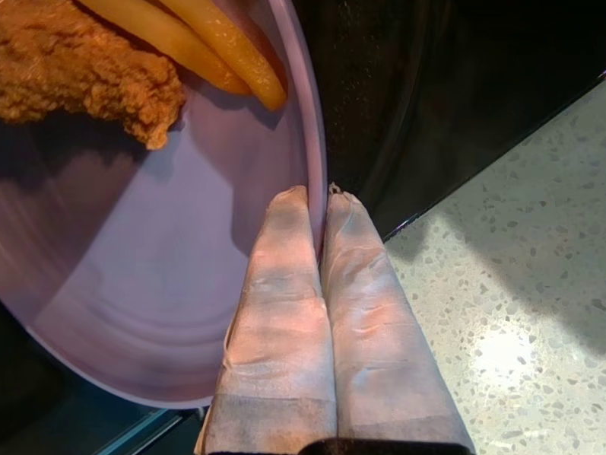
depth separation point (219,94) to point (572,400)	4.7 cm
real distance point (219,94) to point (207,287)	6.7 cm
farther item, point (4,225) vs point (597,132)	point (4,225)
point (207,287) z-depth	17.2 cm
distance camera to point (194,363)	17.1 cm
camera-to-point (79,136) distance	18.3 cm
